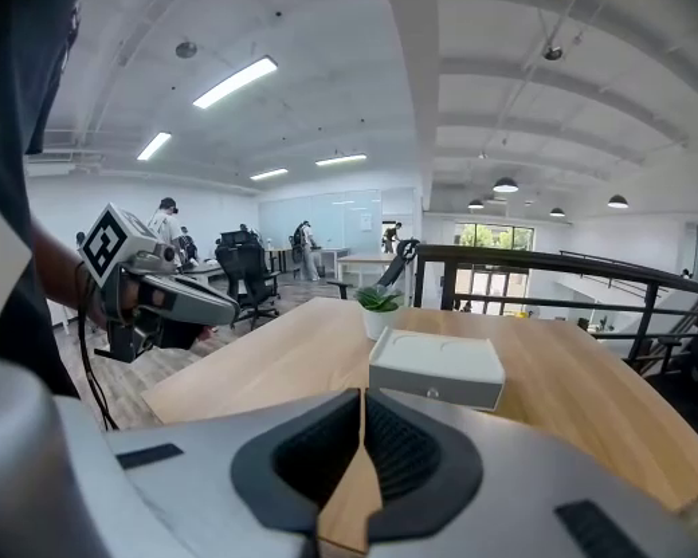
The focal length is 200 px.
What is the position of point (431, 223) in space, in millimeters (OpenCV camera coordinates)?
(2414, -1662, 5600)

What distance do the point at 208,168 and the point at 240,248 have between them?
4.559 m

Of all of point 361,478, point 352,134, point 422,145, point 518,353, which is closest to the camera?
point 361,478

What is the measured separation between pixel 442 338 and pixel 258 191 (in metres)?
6.950

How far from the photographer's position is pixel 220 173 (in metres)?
4.874

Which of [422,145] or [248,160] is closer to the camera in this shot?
[422,145]

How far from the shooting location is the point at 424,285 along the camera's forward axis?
1.002 metres

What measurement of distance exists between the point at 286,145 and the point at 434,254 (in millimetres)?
4937

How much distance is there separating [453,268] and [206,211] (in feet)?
20.135

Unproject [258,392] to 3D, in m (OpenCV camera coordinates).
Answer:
(-0.191, 0.233, 0.368)

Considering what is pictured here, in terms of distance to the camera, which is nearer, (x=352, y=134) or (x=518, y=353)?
(x=518, y=353)

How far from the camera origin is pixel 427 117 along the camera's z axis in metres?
1.485

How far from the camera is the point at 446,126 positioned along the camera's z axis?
3.247 m

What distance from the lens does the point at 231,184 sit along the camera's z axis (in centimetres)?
515.8

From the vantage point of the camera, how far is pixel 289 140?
13.358ft

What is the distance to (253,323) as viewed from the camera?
238.5 centimetres

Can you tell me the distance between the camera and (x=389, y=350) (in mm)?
393

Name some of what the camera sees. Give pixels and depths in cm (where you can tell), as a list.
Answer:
- black railing (563, 263)
- box (439, 368): 32.5 cm
